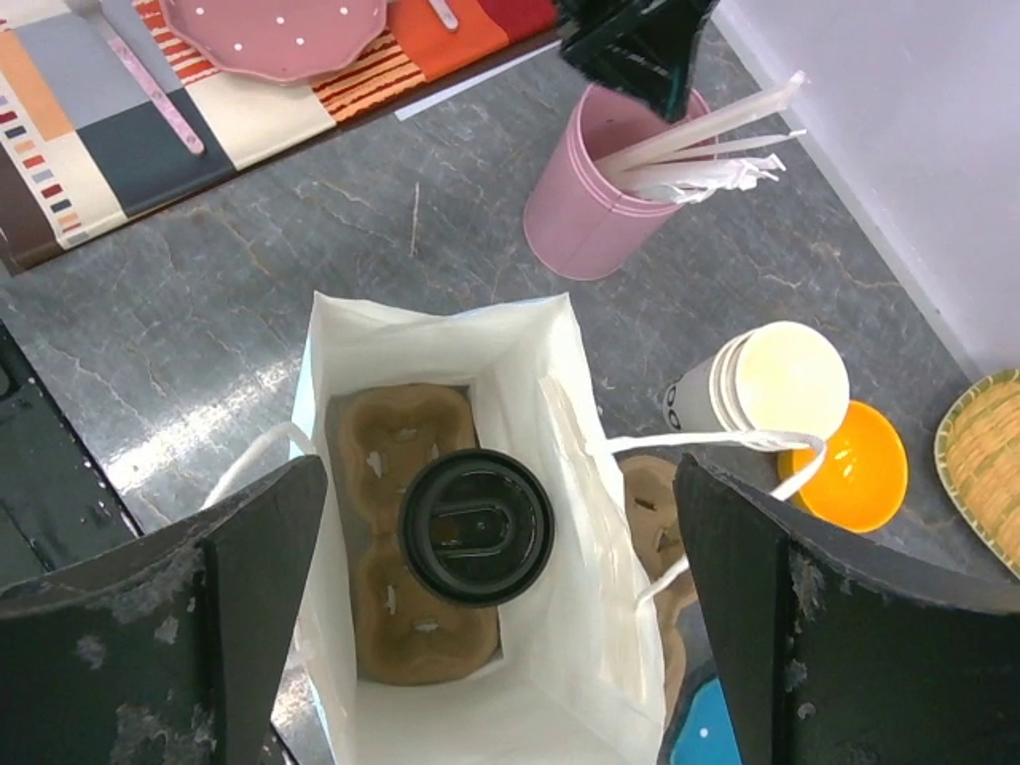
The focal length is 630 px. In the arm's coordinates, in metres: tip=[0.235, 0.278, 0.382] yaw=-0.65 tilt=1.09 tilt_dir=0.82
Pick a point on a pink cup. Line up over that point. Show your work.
Pink cup: pixel (585, 227)
Where the gripper would land: (429, 498)
Gap right in the image ≈ 0.117 m
Gap up in the image ≈ 0.202 m
Image right, in the arm's axes = (cos(yaw), sin(yaw)) = (cos(-0.65), sin(-0.65)) = (0.796, -0.605)
Image up, in the arm's axes = (-sin(yaw), cos(yaw)) = (0.605, 0.796)
Move = gap right * image right + gap up * image up = 0.117 * (0.796, -0.605) + 0.202 * (0.605, 0.796) = (0.215, 0.090) m
Target = tip + move = (0.235, 0.278) + (0.215, 0.090) = (0.450, 0.368) m
Length of the move = sqrt(0.215^2 + 0.090^2) = 0.233 m
Lined up to begin with (within 0.02 m)? 0.233 >= 0.02, so no
